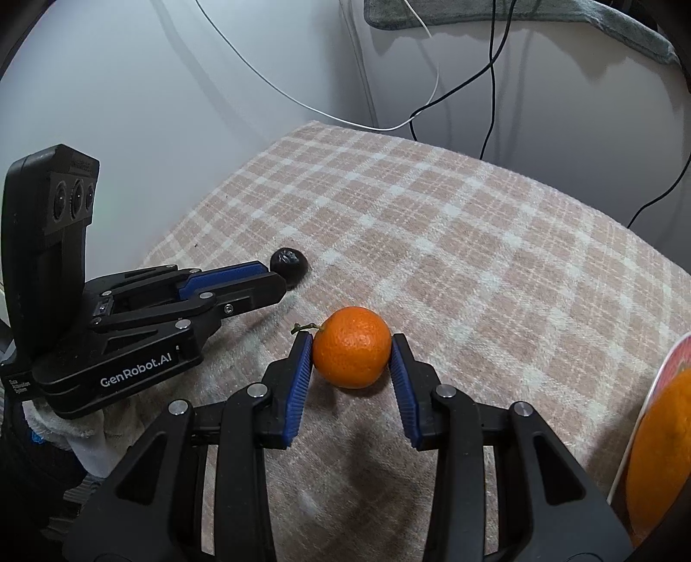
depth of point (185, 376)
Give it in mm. Roughly 148mm
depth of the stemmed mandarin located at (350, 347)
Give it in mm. Roughly 102mm
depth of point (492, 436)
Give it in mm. Roughly 61mm
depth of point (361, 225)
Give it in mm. Roughly 190mm
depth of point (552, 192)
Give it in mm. Roughly 166mm
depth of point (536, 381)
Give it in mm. Roughly 101mm
